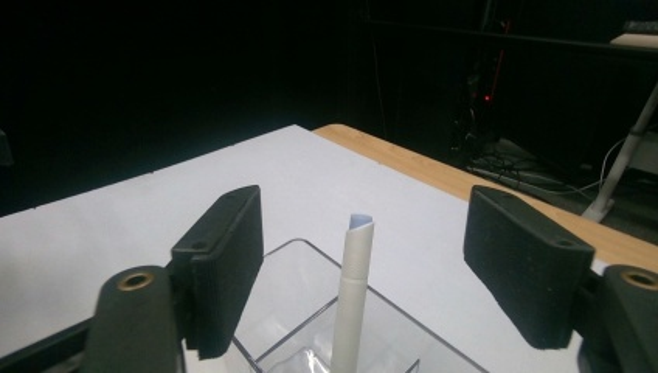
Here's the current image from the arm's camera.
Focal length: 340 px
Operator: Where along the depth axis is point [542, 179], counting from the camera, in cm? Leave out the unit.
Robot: 182.6
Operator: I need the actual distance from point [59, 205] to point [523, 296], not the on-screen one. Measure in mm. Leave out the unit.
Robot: 490
